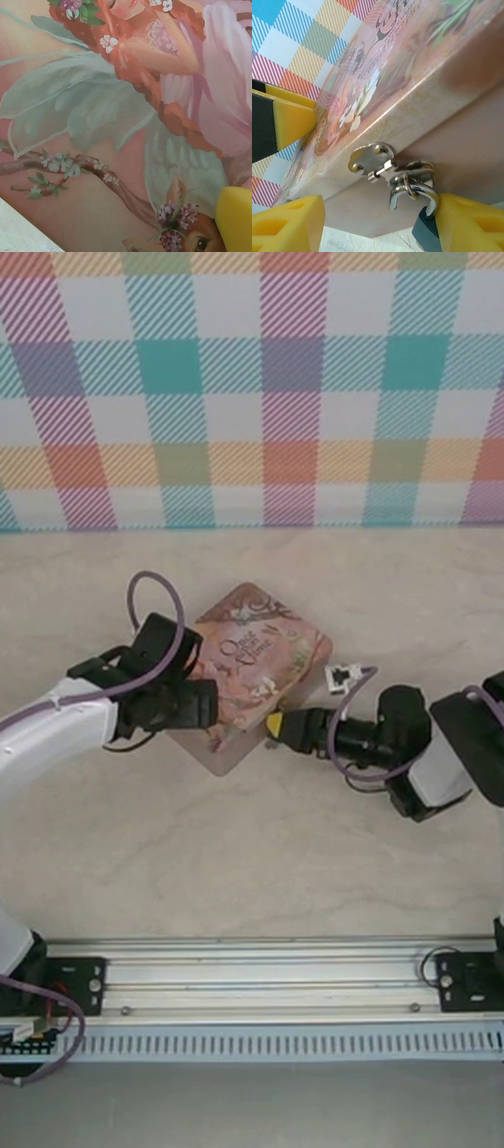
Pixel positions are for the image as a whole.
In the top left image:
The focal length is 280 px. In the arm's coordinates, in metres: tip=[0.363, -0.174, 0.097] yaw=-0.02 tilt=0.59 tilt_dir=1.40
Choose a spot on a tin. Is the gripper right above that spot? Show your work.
Tin: at (92, 68)
Going straight down, the gripper lands at: (103, 198)
Error right in the picture ≈ -0.003 m
Error up in the picture ≈ 0.048 m
Picture right, in the arm's axes = (cos(yaw), sin(yaw)) = (cos(-0.02), sin(-0.02)) = (1.000, -0.020)
Picture up, in the arm's axes = (-sin(yaw), cos(yaw)) = (0.020, 1.000)
Move = error right × picture right + error up × picture up = -0.003 × (1.000, -0.020) + 0.048 × (0.020, 1.000) = (-0.002, 0.048) m
New position = tip + move = (0.363, -0.174) + (-0.002, 0.048) = (0.361, -0.126) m
Distance to move = √((-0.002)² + 0.048²) = 0.048 m
Lined up (within 0.02 m)? 0.048 ≥ 0.02, so no
